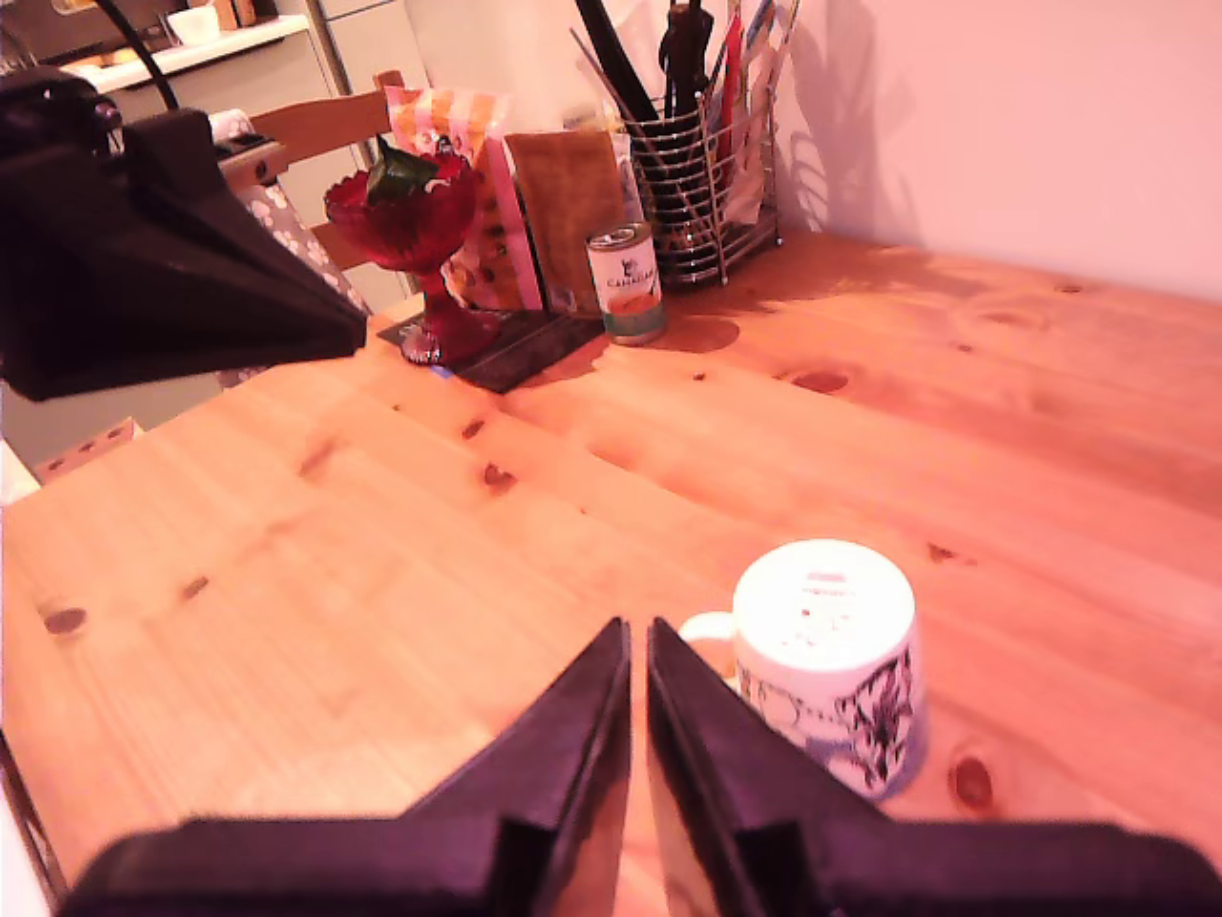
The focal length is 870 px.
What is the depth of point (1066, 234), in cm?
69.3
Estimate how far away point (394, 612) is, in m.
0.52
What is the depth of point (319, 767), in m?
0.43
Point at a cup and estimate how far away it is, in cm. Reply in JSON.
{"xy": [821, 635], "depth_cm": 34.5}
